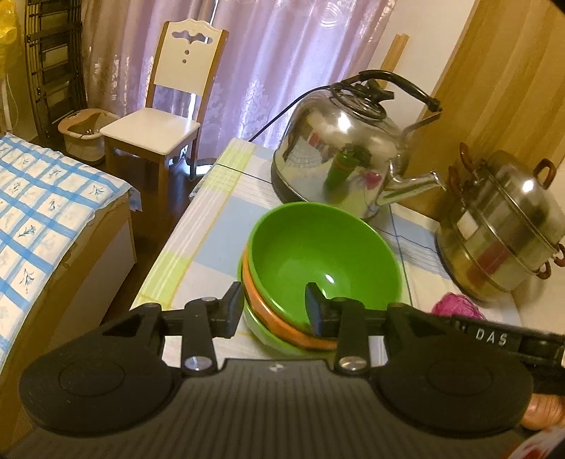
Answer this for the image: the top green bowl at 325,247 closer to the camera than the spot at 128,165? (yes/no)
Yes.
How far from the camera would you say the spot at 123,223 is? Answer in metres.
0.827 metres.
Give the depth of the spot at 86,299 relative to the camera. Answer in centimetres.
66.6 centimetres.
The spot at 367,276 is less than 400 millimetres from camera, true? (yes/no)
Yes.
